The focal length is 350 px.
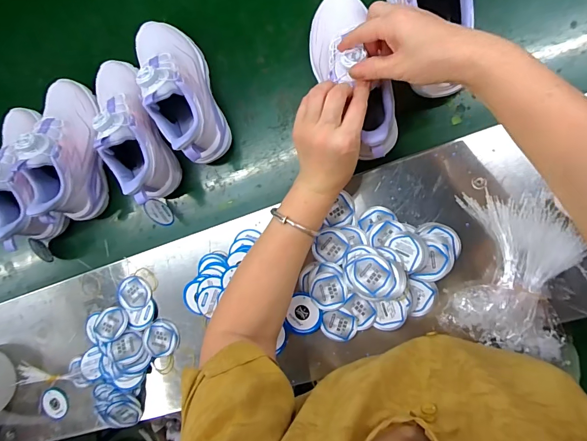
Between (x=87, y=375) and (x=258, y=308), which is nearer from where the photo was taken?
(x=258, y=308)

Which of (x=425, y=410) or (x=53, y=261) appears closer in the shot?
(x=425, y=410)

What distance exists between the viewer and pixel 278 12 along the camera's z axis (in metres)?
0.491

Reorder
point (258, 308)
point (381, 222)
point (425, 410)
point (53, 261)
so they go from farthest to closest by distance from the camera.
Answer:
point (53, 261) > point (381, 222) > point (258, 308) > point (425, 410)

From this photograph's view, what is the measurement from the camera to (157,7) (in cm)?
51.3

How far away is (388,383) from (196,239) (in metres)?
0.306

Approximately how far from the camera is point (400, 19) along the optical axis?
0.996 ft

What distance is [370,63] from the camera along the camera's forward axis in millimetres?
345

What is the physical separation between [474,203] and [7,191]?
2.004ft

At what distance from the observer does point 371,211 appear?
0.441 meters

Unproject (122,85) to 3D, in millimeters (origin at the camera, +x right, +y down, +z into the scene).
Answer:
(-235, -185, 474)

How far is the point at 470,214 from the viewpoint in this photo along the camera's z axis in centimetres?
41.9

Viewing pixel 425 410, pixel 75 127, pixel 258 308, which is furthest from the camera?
pixel 75 127

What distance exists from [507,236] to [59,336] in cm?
63.7

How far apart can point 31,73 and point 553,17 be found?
0.751 metres

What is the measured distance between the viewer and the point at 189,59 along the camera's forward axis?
0.471 meters

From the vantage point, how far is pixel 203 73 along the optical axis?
0.485m

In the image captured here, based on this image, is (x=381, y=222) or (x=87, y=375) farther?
(x=87, y=375)

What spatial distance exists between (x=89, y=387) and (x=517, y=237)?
611 millimetres

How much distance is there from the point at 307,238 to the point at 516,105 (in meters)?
0.232

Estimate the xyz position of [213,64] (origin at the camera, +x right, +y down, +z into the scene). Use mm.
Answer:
(-117, -227, 505)

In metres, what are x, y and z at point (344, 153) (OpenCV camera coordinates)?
(0.050, -0.067, 0.348)

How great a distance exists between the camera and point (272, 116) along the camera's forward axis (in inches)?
19.36
